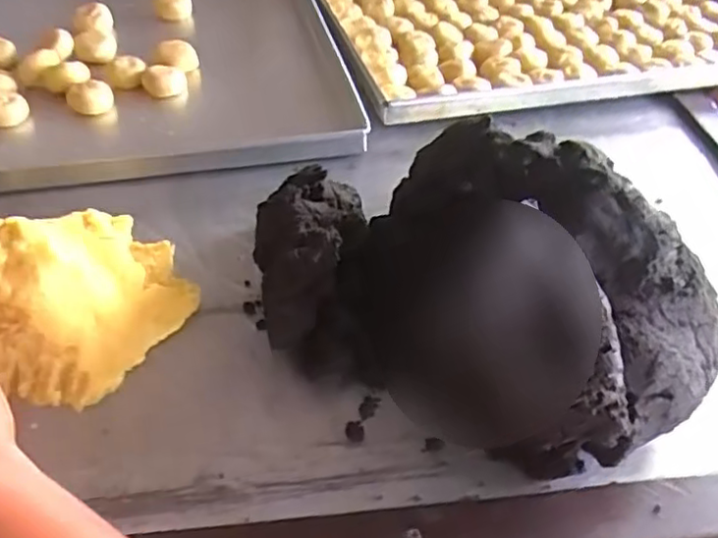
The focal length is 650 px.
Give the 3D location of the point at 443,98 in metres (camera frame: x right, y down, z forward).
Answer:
(0.081, -0.163, 0.620)

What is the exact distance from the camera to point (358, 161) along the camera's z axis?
23.72 inches

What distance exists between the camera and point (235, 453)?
1.281 feet

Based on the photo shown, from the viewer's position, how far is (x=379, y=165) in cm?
61.3

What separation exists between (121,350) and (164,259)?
3.45 inches

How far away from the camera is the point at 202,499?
0.371 meters

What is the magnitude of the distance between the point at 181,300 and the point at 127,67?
0.273m

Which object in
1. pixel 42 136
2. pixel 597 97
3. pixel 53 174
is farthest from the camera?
pixel 597 97

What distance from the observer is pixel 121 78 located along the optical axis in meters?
0.616

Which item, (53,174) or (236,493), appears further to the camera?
(53,174)

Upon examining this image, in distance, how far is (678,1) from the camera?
80.1cm

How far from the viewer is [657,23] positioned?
765 mm

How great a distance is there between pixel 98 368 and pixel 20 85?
0.315 metres

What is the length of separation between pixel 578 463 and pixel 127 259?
317mm

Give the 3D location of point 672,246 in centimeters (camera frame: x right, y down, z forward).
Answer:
(19.2, -1.4, 39.6)

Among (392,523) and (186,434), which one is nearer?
(392,523)

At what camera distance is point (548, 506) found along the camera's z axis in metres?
0.373

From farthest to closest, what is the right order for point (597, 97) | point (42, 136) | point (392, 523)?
point (597, 97) → point (42, 136) → point (392, 523)

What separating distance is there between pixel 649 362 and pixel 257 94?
2.348 feet

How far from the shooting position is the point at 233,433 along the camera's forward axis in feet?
1.316

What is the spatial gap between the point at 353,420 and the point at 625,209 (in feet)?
0.701

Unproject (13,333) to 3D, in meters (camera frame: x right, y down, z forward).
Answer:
(-0.210, 0.039, 0.398)

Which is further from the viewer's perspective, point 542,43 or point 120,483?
point 542,43
